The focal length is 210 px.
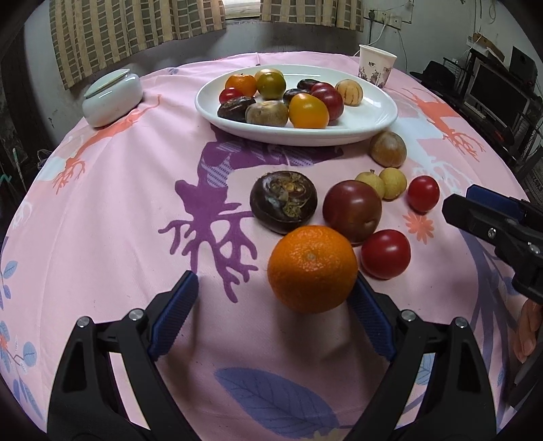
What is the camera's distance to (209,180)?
172 mm

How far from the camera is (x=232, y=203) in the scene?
0.514 feet

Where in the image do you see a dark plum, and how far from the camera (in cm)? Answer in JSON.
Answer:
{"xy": [353, 211], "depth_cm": 11.4}

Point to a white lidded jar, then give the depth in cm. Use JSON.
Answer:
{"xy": [112, 96], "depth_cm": 24.4}

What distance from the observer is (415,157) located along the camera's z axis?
18.8 cm

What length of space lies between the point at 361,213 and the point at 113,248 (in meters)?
0.18

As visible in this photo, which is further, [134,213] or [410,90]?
[410,90]

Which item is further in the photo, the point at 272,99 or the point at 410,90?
the point at 410,90

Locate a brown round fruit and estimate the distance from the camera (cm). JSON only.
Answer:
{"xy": [388, 149], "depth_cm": 16.7}

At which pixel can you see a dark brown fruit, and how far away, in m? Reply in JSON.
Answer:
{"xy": [283, 201], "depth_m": 0.124}

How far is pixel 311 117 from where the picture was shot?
17.3cm

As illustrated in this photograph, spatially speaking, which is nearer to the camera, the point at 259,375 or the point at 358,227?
the point at 259,375

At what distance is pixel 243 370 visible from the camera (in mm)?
89

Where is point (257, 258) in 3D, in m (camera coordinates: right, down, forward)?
(-0.009, 0.027, 0.129)

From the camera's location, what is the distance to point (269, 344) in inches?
3.88

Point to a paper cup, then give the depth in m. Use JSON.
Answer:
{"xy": [377, 66], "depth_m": 0.256}

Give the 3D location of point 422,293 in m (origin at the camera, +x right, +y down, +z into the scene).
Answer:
(0.103, 0.054, 0.108)

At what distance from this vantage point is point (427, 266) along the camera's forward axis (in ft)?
0.39

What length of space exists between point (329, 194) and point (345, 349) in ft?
0.31

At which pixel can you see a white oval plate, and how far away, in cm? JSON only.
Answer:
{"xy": [373, 115], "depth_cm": 22.4}

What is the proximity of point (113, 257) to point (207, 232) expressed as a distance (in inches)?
3.27

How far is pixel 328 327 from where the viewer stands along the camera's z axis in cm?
10.3

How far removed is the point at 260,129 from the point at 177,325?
5.74 inches
